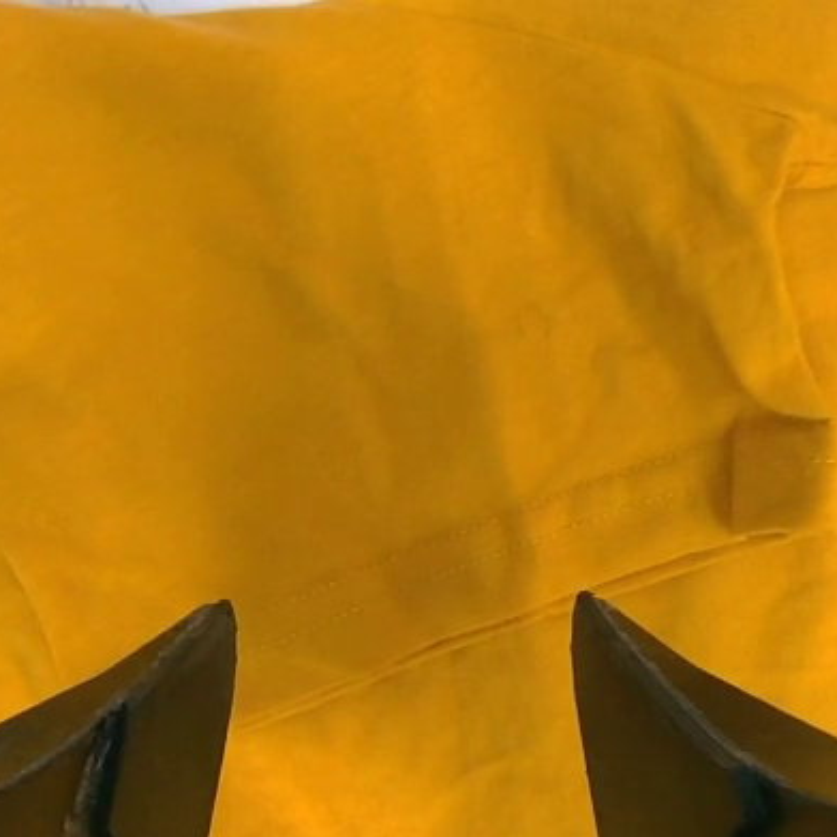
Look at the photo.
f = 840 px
the cloth at (390,326) distance along gripper axis (millimetres) ... 60
